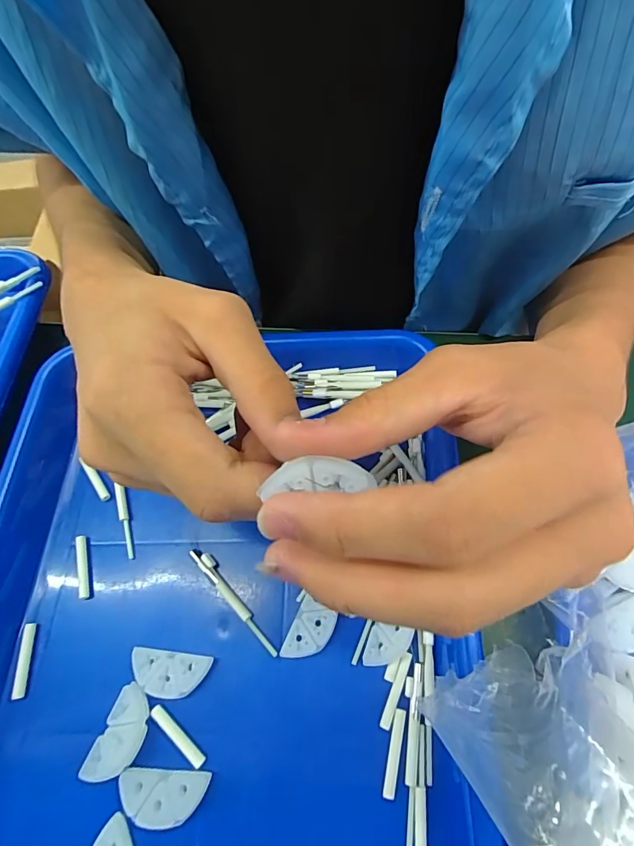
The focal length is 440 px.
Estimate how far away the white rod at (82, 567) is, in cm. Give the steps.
Endpoints: (80, 535), (85, 599)
Physical size ≈ 3.5 cm
Apparent size = √((85 − 80)² + (599 − 535)²) = 64 px
Distance = focal length × physical size ÷ apparent size = 440 × 3.5 ÷ 64 = 24.1 cm
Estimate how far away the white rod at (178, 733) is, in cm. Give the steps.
Endpoints: (153, 707), (202, 765)
Physical size ≈ 3.6 cm
Apparent size = √((202 − 153)² + (765 − 707)²) = 76 px
Distance = focal length × physical size ÷ apparent size = 440 × 3.6 ÷ 76 = 20.8 cm
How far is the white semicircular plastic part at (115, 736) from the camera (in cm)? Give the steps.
Endpoints: (139, 686), (87, 783)
Physical size ≈ 5.0 cm
Apparent size = √((139 − 87)² + (783 − 686)²) = 110 px
Distance = focal length × physical size ÷ apparent size = 440 × 5.0 ÷ 110 = 20.0 cm
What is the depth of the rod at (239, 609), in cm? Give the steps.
Endpoints: (196, 549), (277, 657)
Physical size ≈ 7.0 cm
Apparent size = √((277 − 196)² + (657 − 549)²) = 135 px
Distance = focal length × physical size ÷ apparent size = 440 × 7.0 ÷ 135 = 22.8 cm
